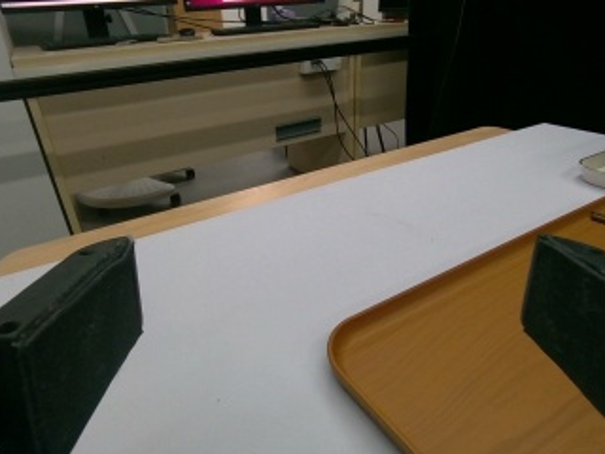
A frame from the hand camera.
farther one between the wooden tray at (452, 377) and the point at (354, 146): point at (354, 146)
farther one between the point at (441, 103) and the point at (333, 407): point at (441, 103)
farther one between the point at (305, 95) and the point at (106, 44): point at (305, 95)
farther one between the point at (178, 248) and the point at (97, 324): point at (178, 248)
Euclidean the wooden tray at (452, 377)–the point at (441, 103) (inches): 55.1
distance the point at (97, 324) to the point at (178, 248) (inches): 12.5
